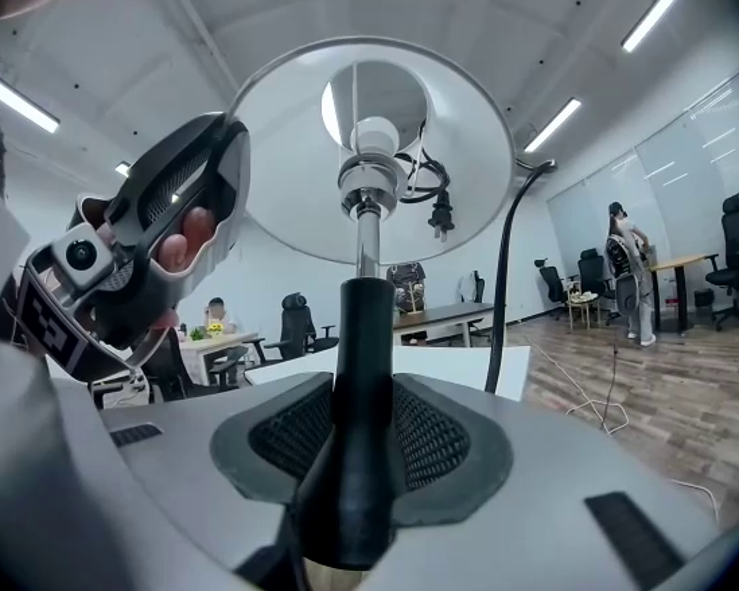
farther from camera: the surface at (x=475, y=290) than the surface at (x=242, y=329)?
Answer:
Yes
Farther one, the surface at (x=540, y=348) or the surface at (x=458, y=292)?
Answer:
surface at (x=458, y=292)
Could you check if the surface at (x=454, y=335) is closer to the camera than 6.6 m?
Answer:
Yes
